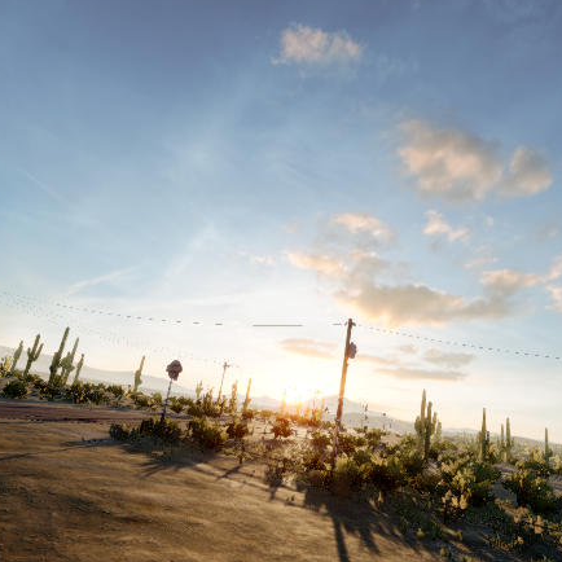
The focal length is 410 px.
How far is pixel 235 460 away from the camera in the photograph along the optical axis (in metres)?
22.2

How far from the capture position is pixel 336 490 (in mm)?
17140

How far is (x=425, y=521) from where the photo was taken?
14806 mm

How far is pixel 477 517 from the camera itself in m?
18.0

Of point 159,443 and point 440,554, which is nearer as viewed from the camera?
point 440,554

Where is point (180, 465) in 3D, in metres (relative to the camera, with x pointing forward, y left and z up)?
(17.54, 4.36, -8.15)

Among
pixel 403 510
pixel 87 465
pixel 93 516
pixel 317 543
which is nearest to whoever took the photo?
pixel 93 516

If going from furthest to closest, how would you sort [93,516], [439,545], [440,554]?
[439,545], [440,554], [93,516]

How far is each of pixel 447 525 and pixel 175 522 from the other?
11669 mm

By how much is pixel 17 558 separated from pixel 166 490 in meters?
6.46

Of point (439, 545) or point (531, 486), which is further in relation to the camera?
point (531, 486)

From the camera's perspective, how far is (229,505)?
41.2 feet

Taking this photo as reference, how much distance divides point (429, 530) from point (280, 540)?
7.15 meters

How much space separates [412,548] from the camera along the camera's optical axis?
38.9 feet

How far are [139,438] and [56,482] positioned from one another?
1133cm

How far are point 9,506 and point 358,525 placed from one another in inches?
398

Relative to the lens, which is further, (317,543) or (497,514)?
(497,514)

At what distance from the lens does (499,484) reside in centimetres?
3732

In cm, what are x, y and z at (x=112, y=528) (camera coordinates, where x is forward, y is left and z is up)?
(893, 377, -560)

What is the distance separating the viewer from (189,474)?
15940mm

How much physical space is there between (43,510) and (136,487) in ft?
12.2

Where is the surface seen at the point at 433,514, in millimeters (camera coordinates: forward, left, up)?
(17594, -6571, -10281)

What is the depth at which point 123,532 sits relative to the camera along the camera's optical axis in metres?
8.82
